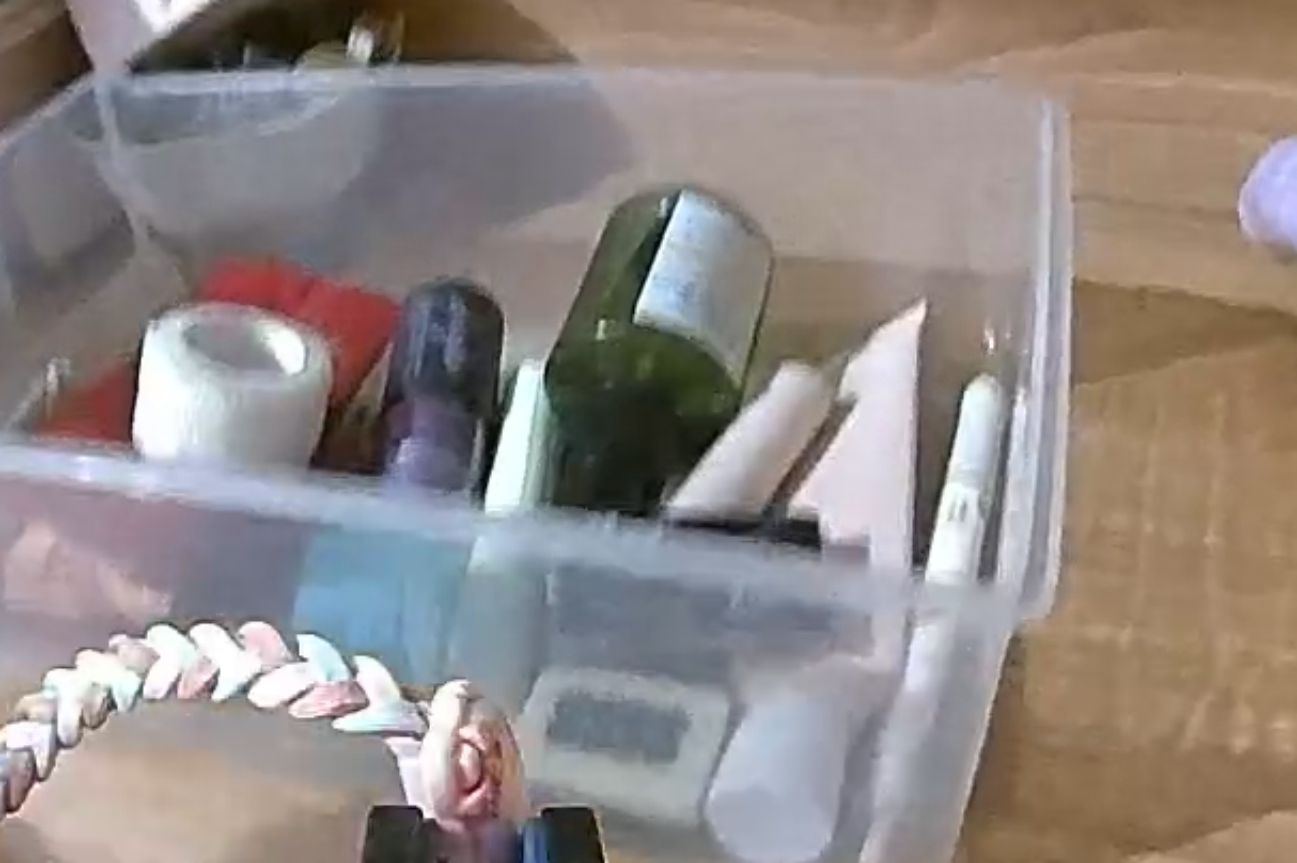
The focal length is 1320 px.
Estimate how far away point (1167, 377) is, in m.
0.296
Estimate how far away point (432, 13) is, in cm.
42.1
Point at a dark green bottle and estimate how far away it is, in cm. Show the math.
Pixel: (646, 377)
Opposite edges: (563, 330), (743, 376)
Span in the image = √((743 − 563)² + (376 − 330)²) = 186 px
Actual span ≈ 3.8 cm
Depth = focal length × actual span / span in the image = 1320 × 3.8 / 186 = 27.0 cm
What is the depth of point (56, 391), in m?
0.335
